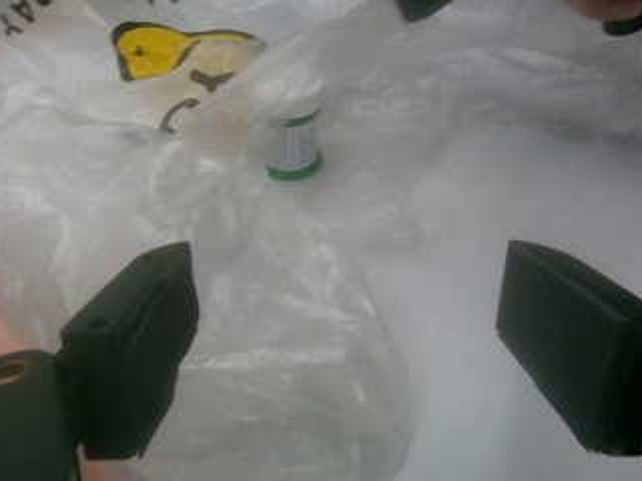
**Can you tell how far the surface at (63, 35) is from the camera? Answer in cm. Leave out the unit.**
28.7

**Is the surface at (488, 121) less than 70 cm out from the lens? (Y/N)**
Y

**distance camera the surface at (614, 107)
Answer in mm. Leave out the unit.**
312

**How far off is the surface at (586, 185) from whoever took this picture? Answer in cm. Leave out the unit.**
25.9

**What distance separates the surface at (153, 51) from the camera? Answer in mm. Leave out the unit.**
291

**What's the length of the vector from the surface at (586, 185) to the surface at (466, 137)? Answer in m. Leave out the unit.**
0.075

